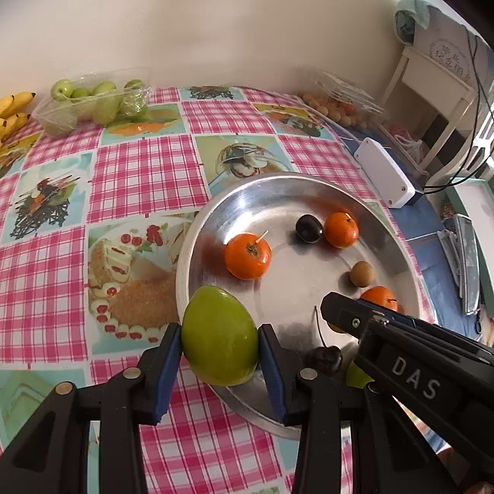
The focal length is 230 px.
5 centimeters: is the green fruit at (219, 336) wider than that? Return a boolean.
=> false
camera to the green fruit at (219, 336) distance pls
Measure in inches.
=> 3.9 inches
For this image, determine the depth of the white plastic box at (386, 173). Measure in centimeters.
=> 25.0 centimeters
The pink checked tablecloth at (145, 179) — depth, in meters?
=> 0.223 meters
